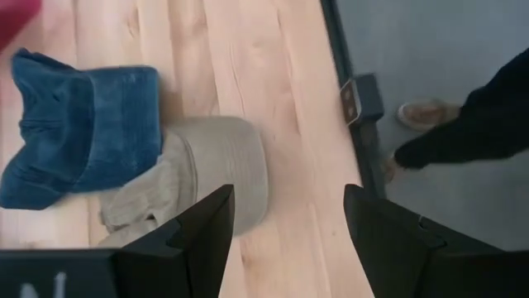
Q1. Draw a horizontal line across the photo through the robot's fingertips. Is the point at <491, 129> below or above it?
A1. above

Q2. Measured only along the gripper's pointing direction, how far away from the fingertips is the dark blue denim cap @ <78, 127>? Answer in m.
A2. roughly 0.196 m

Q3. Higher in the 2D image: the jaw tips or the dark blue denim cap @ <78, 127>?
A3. the dark blue denim cap @ <78, 127>

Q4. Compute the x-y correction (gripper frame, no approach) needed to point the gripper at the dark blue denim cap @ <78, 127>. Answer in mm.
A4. left by 225 mm, then down by 23 mm

